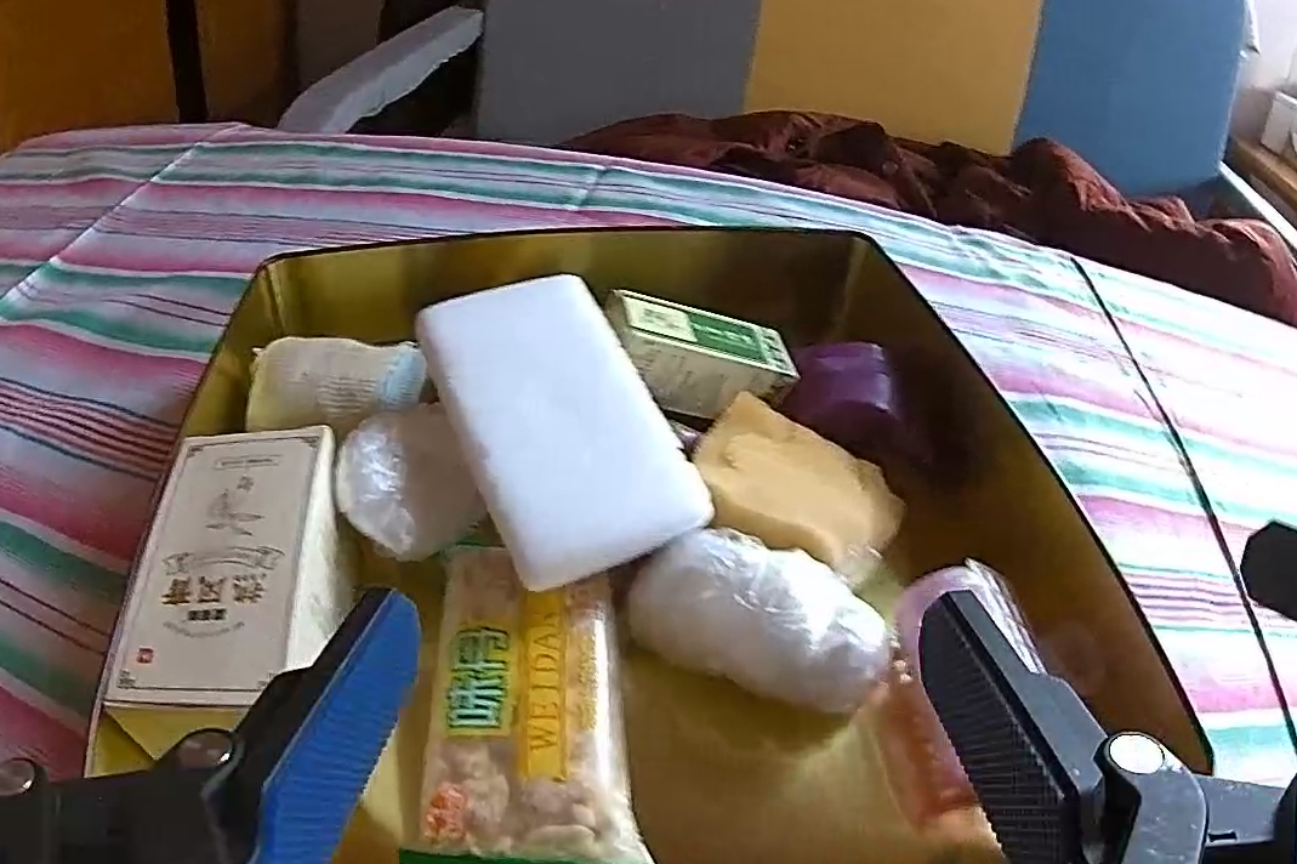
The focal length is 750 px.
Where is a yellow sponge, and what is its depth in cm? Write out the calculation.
Position in the image: (781, 482)
Edges: (700, 441), (885, 547)
Apparent span = √((885 − 700)² + (547 − 441)²) = 213 px
Physical span ≈ 6.9 cm
Depth = focal length × physical span ÷ apparent span = 750 × 6.9 ÷ 213 = 24.3 cm
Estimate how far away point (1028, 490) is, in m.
0.233
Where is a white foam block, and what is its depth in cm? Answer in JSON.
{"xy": [586, 482], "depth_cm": 20.4}
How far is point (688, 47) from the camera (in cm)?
92.3
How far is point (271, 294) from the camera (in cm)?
28.6
